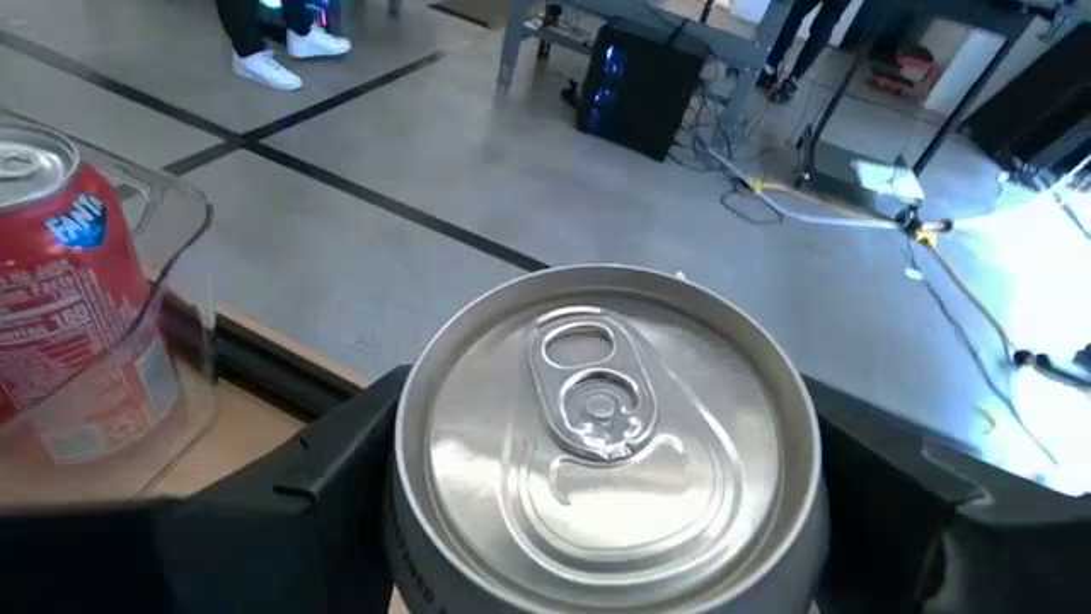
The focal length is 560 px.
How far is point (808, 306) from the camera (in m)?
1.942
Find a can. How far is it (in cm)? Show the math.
Position in the image: (607, 488)
Opposite edges: (396, 439), (819, 439)
Span in the image = 819 - 396 = 423 px
Actual span ≈ 5.9 cm
Depth = focal length × actual span / span in the image = 560 × 5.9 / 423 = 7.8 cm
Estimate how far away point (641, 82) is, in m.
2.405
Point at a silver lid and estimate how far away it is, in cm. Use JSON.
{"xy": [40, 156], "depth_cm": 17.5}
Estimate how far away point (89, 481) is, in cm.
22.0
